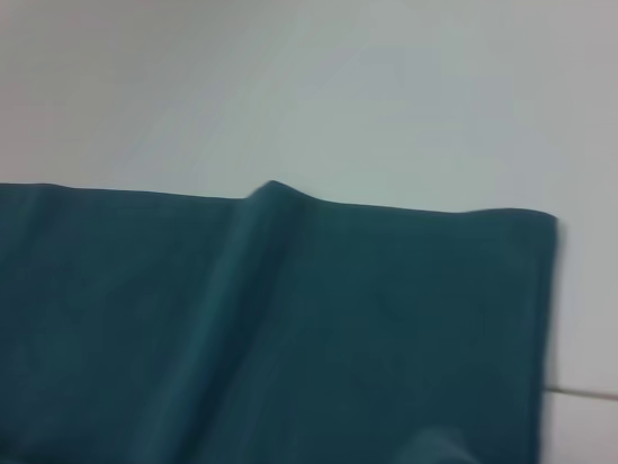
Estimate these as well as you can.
The camera's distance to pixel (252, 181) comes out to 18.8 inches.
From where the picture was taken, pixel (92, 413) is about 14.0 inches away.
Relative to the camera, pixel (314, 290) sits at a depth of 15.4 inches.
From where the picture was taken, pixel (561, 196) is about 16.7 inches away.
The photo places pixel (547, 46) at a depth of 21.4 inches.
Relative to the camera, pixel (154, 85) sits at a depth of 23.4 inches.
In this image, the depth of pixel (261, 283) is roughly 15.8 inches.
